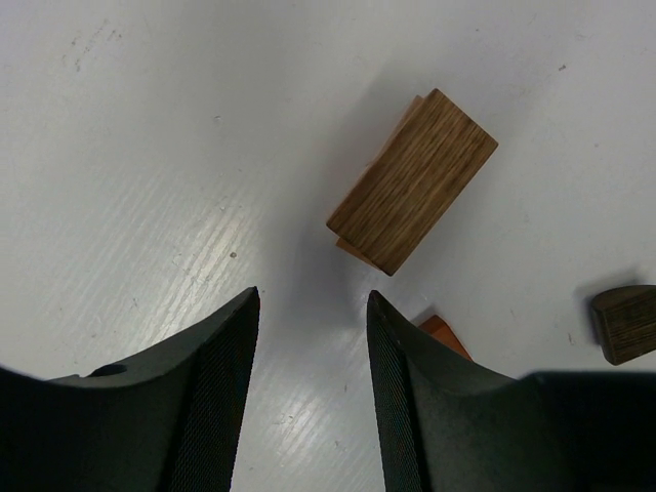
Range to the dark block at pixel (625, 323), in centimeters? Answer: 19.0 centimeters.
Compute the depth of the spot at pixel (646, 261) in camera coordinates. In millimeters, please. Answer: 205 millimeters.
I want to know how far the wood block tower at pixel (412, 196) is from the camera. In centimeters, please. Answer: 13.6 centimeters.
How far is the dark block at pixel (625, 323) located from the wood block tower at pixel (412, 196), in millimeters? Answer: 137 millimeters.
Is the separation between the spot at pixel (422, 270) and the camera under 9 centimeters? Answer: No.
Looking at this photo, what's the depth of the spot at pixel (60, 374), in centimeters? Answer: 19.5 centimeters.
